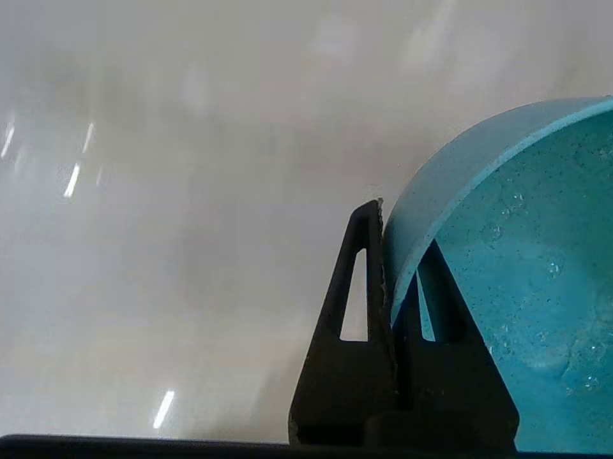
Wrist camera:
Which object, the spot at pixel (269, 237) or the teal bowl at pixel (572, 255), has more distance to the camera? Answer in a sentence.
That's the spot at pixel (269, 237).

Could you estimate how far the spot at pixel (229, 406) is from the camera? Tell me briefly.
36.6 cm from the camera.

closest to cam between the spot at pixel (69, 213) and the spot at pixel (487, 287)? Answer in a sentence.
That would be the spot at pixel (487, 287).

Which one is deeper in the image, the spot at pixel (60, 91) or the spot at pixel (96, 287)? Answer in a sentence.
That's the spot at pixel (96, 287).

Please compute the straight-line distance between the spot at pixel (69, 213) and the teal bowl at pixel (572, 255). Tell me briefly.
Somewhere around 37.2 cm.

